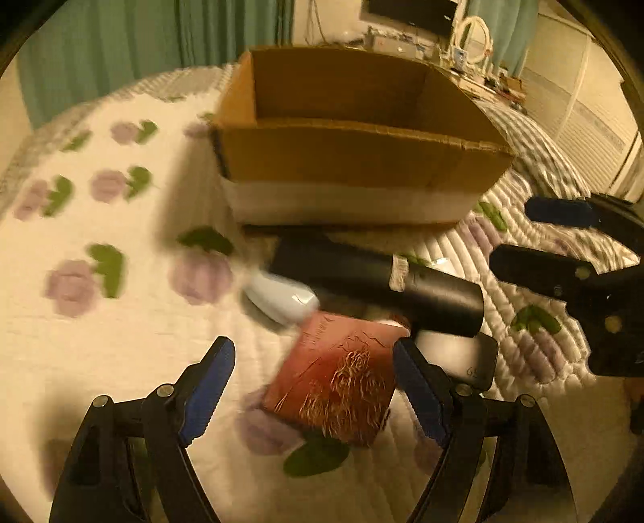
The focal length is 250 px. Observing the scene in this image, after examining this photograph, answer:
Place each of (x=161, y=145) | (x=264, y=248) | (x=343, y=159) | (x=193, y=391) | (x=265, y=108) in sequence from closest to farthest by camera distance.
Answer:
(x=193, y=391) < (x=343, y=159) < (x=264, y=248) < (x=161, y=145) < (x=265, y=108)

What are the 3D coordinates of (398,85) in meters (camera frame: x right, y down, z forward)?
(0.109, -0.240, 0.231)

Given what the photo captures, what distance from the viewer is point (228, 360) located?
0.100 m

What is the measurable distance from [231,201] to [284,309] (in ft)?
0.277

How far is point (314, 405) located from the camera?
114 millimetres

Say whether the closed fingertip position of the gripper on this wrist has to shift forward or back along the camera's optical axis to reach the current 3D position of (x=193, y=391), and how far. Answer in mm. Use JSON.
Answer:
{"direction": "back", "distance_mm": 61}

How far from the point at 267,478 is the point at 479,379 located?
5.44 inches

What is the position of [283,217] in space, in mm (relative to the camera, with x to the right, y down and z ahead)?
(-22, -43, 182)

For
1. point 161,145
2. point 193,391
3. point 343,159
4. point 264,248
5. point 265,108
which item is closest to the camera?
point 193,391

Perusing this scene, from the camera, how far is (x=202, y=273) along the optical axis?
169 millimetres

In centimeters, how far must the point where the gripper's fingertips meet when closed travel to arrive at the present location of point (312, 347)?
0.8

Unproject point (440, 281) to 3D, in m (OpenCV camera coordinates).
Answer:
(0.083, 0.004, 0.145)

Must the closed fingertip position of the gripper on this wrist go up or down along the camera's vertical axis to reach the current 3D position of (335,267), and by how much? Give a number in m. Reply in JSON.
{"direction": "up", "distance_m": 0.039}

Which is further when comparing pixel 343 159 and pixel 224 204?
pixel 224 204

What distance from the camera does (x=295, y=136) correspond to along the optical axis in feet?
0.384

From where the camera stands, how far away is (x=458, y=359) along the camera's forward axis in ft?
0.431

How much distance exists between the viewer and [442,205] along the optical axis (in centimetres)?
18.0

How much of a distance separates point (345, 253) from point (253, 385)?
0.326ft

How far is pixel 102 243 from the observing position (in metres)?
0.133

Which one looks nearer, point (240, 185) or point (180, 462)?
point (180, 462)

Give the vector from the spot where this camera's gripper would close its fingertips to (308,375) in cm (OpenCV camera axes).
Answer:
(-0.2, 1.9, -0.5)

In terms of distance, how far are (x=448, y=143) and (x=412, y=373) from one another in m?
0.132

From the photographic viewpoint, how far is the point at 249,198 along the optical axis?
0.521ft

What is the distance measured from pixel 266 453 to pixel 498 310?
0.208 meters

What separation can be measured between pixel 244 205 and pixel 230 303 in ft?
0.227

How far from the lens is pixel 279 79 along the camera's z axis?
0.720 feet

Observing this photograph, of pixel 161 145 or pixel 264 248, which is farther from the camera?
pixel 161 145
